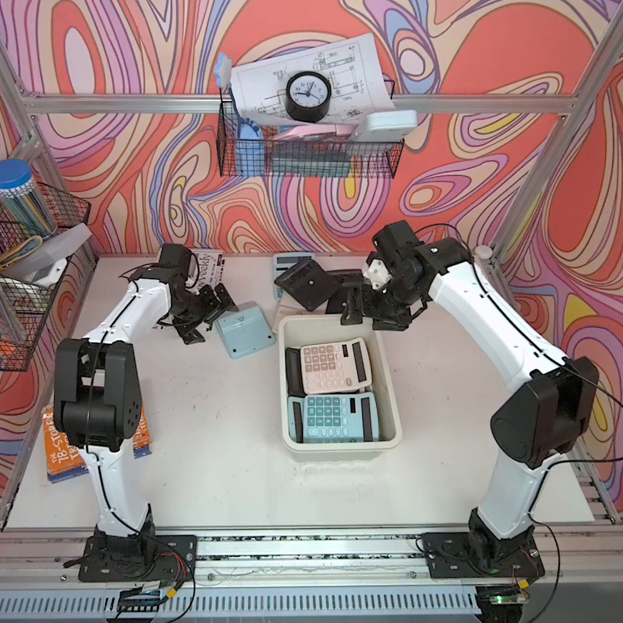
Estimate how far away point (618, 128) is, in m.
0.826
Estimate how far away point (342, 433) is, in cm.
82.7
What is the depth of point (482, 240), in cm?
124.9
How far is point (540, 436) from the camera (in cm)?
48.6
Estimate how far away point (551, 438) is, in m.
0.502
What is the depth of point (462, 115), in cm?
96.4
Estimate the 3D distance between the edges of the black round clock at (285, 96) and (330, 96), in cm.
8.6
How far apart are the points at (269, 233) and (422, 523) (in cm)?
79.3
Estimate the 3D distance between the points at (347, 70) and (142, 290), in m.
0.594
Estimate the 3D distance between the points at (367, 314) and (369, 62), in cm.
50.8
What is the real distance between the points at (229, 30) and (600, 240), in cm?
85.5
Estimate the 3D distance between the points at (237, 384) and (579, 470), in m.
0.738
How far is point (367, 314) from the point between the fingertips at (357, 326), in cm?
11.0
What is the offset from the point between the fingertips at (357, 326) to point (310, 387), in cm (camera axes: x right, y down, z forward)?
-8.8, 13.4, 5.8
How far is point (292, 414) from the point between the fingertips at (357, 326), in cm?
22.3
